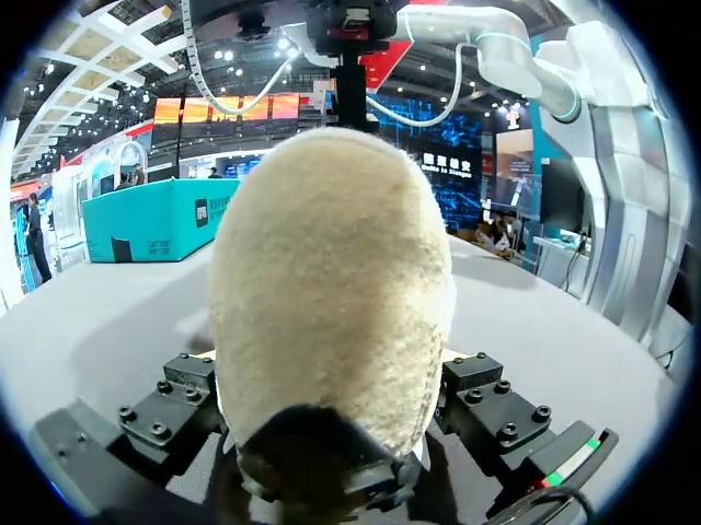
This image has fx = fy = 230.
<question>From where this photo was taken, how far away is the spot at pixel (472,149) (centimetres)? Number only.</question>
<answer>243.5</answer>
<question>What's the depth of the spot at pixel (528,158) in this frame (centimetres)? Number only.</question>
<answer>211.5</answer>
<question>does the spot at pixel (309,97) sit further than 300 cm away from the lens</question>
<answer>yes</answer>
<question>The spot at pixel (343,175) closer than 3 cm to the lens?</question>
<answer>no</answer>
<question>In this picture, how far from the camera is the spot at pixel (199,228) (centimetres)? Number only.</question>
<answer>39.8</answer>
